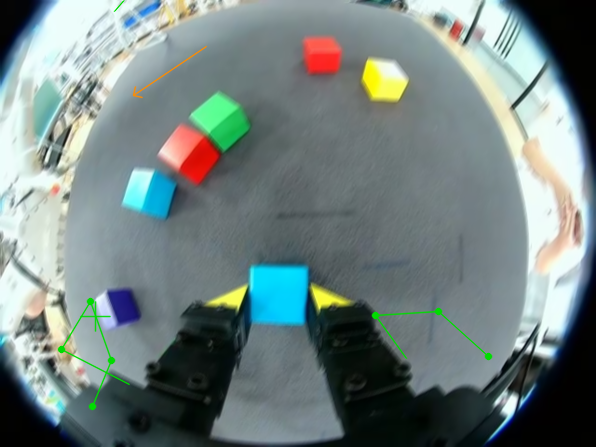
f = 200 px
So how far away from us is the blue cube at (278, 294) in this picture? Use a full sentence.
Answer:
The camera sees the blue cube at (278, 294) at a depth of 0.090 m.
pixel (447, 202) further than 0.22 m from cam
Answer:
No.
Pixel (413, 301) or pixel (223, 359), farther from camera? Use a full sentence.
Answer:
Comparing pixel (223, 359) and pixel (413, 301), the more distant object is pixel (413, 301).
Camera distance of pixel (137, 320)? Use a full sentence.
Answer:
The depth of pixel (137, 320) is 0.123 m.
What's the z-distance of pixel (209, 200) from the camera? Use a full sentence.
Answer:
The distance between the lens and pixel (209, 200) is 0.138 m.
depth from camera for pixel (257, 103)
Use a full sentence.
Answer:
The camera is separated from pixel (257, 103) by 0.154 m.
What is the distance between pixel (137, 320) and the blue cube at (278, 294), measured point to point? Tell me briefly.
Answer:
Straight-line distance, pixel (137, 320) to the blue cube at (278, 294): 0.148 m.
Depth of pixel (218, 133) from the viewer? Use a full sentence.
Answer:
In camera coordinates, pixel (218, 133) has a depth of 0.126 m.
